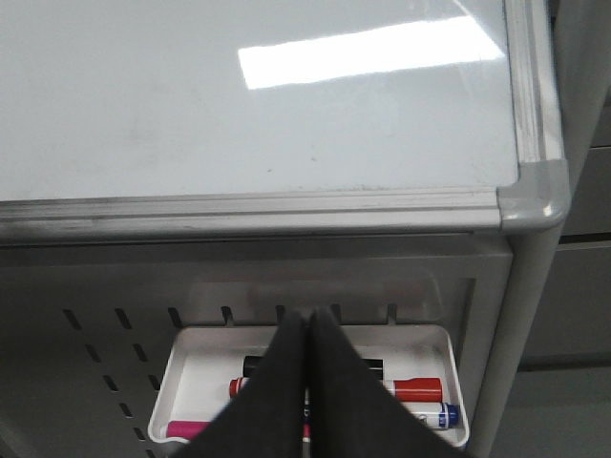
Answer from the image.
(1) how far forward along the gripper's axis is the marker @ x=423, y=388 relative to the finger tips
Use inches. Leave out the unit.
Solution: 6.4
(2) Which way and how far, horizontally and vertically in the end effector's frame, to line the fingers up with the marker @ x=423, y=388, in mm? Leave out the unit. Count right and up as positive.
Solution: [80, -152]
